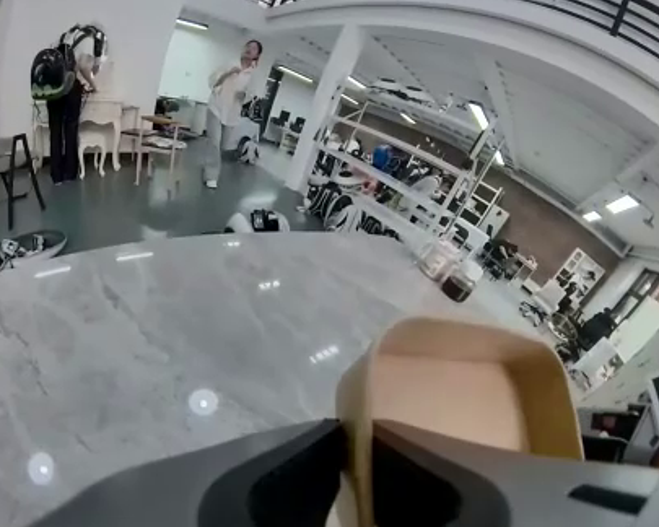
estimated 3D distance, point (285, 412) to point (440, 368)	17.4 cm
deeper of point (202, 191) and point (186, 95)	point (186, 95)
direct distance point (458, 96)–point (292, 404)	469.6 cm
